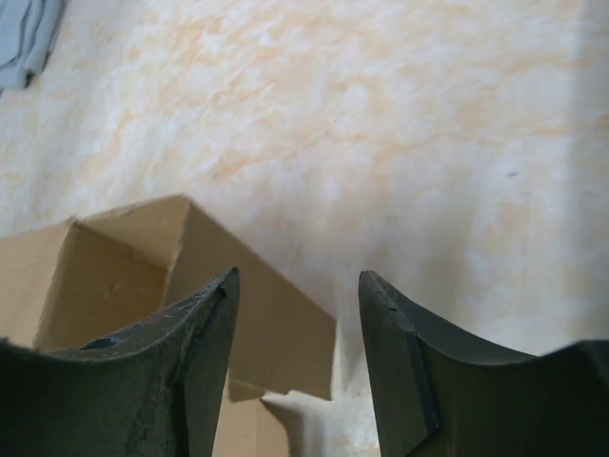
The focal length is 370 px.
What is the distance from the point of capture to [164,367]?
6.8cm

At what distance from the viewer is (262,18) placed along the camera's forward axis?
41.1 cm

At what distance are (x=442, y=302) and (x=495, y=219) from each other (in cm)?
6.8

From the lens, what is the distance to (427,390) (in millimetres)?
71

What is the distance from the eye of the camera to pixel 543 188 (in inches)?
9.86

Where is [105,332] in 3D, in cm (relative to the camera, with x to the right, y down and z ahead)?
(-9.2, 4.7, 17.1)

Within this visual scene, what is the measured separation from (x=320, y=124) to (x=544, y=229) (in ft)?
0.656

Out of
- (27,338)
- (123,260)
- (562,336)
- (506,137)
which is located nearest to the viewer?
(27,338)

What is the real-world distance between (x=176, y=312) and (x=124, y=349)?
2.7 cm

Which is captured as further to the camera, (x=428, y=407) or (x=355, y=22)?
(x=355, y=22)

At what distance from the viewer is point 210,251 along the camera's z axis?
0.515ft

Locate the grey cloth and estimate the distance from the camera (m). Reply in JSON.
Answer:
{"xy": [25, 38], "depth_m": 0.596}

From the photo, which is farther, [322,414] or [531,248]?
[322,414]

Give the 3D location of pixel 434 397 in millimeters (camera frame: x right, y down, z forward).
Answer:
(24, 30, 67)

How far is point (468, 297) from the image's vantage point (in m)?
0.254

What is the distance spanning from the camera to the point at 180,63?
0.454m

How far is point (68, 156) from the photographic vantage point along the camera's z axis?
510 millimetres

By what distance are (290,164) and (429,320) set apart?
0.268 metres
